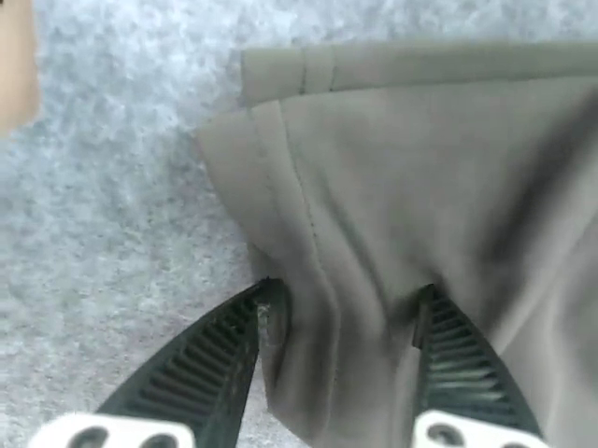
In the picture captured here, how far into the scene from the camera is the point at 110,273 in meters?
0.119

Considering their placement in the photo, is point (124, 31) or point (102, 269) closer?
point (124, 31)

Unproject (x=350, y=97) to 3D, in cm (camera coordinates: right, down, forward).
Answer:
(1.0, -2.9, 9.5)

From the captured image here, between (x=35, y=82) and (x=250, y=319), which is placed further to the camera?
(x=250, y=319)

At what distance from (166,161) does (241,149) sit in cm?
1.9

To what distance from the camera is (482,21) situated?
0.298ft

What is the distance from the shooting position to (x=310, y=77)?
9.4cm

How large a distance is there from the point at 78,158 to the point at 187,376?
57 mm

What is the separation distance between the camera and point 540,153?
0.101 metres

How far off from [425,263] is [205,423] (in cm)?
7.1

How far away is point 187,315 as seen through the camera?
13.1cm

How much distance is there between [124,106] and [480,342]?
0.322 ft

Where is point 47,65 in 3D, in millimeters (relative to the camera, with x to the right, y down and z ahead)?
(-55, -34, 89)

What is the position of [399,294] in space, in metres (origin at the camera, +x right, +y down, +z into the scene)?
(0.027, 0.020, 0.123)

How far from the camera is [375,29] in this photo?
0.091 metres

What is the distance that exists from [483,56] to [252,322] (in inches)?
3.35

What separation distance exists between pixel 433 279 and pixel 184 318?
0.076 metres

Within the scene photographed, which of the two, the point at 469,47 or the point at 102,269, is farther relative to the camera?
the point at 102,269

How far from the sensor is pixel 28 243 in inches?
4.32

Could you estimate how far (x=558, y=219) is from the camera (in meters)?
0.105

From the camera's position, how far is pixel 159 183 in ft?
0.350
